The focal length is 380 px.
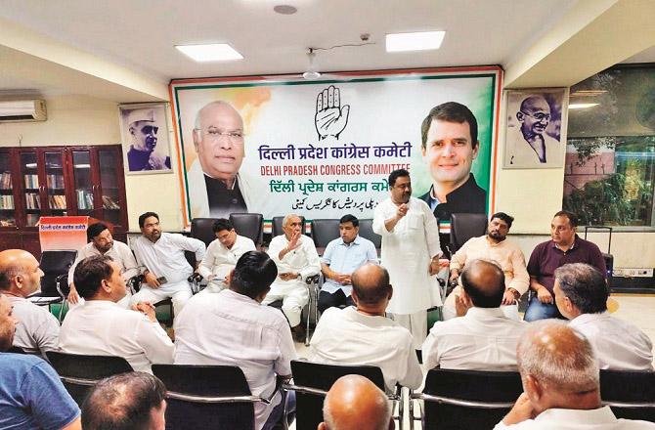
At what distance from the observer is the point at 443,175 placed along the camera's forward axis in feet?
15.5

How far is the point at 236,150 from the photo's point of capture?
5.06m

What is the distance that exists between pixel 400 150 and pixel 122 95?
3.43 meters

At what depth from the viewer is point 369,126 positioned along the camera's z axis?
482cm

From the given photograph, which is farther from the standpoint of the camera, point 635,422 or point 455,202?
point 455,202

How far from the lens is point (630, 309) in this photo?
4.11 metres

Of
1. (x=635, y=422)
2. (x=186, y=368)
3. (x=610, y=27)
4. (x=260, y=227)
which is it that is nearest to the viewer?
(x=635, y=422)

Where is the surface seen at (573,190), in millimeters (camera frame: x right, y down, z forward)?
(3076, -312, 4789)

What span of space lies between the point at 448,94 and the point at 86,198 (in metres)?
5.13

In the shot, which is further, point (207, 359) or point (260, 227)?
point (260, 227)

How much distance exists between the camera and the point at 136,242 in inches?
149

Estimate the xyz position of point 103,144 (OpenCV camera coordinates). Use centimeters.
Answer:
(-314, -99, 536)

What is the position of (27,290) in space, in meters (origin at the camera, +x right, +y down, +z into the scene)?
(-1.61, 0.41, 2.06)

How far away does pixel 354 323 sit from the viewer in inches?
63.3

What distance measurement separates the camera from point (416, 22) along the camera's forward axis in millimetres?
3145

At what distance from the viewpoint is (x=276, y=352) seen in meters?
1.64

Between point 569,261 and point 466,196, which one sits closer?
point 569,261

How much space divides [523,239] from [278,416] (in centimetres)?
386

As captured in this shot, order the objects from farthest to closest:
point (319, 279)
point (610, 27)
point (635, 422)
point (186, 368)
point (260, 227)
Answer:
point (260, 227)
point (319, 279)
point (610, 27)
point (186, 368)
point (635, 422)

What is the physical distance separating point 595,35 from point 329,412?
3120 mm

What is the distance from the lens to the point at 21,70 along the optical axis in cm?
350

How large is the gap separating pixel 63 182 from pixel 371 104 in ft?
14.7

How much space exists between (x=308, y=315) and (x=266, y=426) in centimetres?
166
